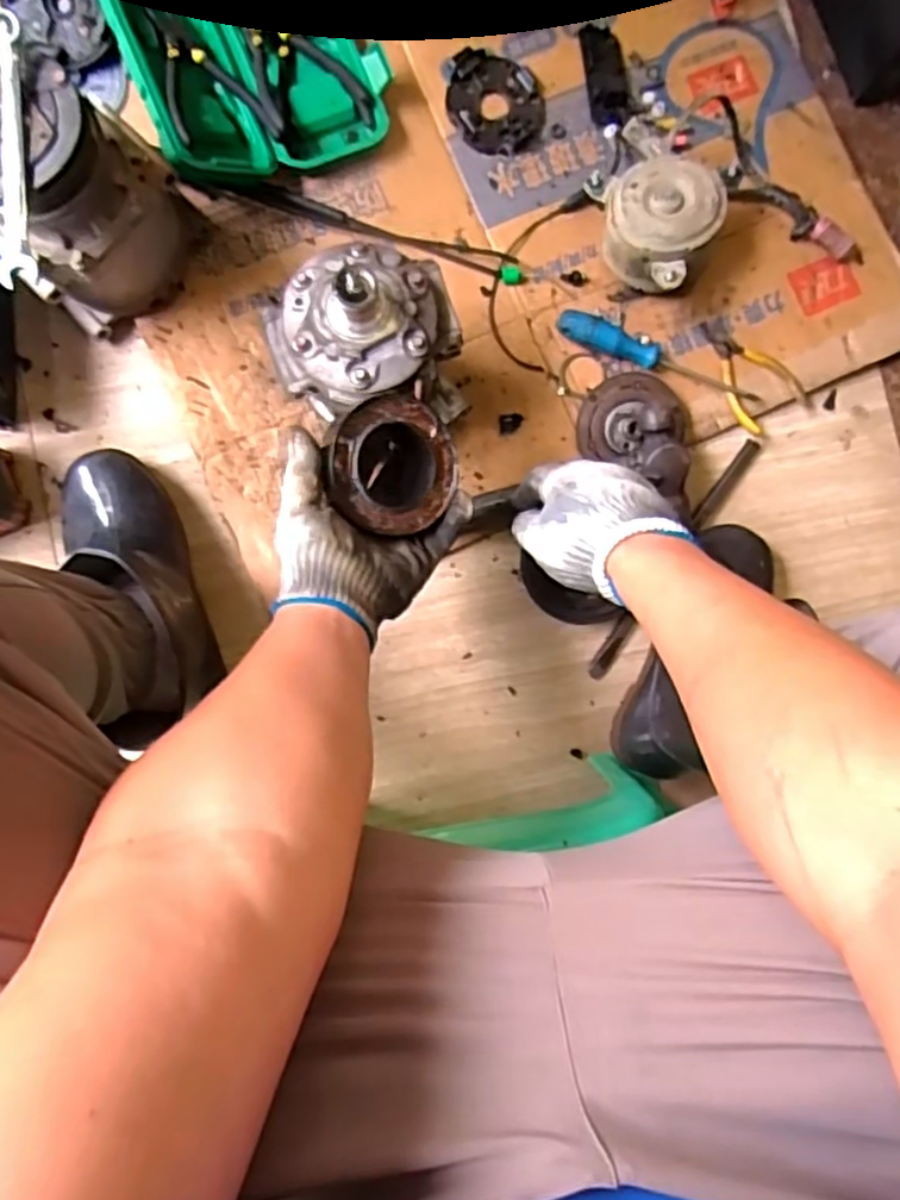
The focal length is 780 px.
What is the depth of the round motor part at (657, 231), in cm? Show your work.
Opposite edges: (663, 153), (663, 294)
Real span parallel to the image plane ≈ 12.9 cm
Apparent span = 294 − 153 = 141 px
Distance from the camera = focal length × real span / apparent span = 780 × 12.9 / 141 = 71.4 cm
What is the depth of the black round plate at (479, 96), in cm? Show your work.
Opposite edges: (487, 50), (487, 155)
Real span parallel to the image plane ≈ 10.0 cm
Apparent span = 155 − 50 = 105 px
Distance from the camera = focal length × real span / apparent span = 780 × 10.0 / 105 = 74.3 cm
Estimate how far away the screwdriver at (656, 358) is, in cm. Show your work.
Opposite edges: (569, 309), (754, 401)
Real span parallel to the image plane ≈ 19.5 cm
Apparent span = √((754 − 569)² + (401 − 309)²) = 207 px
Distance from the camera = focal length × real span / apparent span = 780 × 19.5 / 207 = 73.5 cm
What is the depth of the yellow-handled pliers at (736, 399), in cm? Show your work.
Opposite edges: (701, 324), (810, 406)
Real span parallel to the image plane ≈ 13.0 cm
Apparent span = √((810 − 701)² + (406 − 324)²) = 136 px
Distance from the camera = focal length × real span / apparent span = 780 × 13.0 / 136 = 74.6 cm
